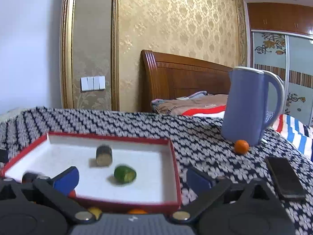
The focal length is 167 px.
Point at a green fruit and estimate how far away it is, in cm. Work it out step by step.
Pixel: (125, 175)
Endpoints: (113, 174), (136, 174)
Span in pixels = 136 - 113 = 23 px
Actual span ≈ 4.0 cm
Depth = focal length * actual span / span in pixels = 167 * 4.0 / 23 = 29.0 cm
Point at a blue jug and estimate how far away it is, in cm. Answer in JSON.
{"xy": [247, 106], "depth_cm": 40.5}
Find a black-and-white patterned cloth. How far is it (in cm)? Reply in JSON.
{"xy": [115, 124], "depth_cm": 57.4}
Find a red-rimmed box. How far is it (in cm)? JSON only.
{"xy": [174, 165], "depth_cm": 29.5}
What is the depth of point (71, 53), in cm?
96.9
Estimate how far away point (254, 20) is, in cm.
223.3
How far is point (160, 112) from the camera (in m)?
1.171
